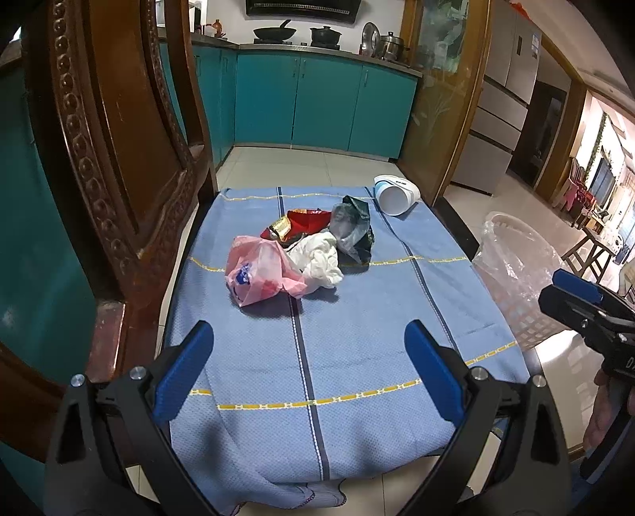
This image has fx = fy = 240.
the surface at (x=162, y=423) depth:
5.0cm
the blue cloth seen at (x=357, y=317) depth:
23.9cm
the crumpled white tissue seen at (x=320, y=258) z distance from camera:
23.8cm
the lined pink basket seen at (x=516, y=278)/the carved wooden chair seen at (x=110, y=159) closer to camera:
the carved wooden chair
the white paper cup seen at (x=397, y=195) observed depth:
36.1cm
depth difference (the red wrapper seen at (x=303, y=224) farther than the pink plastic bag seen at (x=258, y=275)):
7.0cm
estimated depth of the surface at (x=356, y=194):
41.9cm
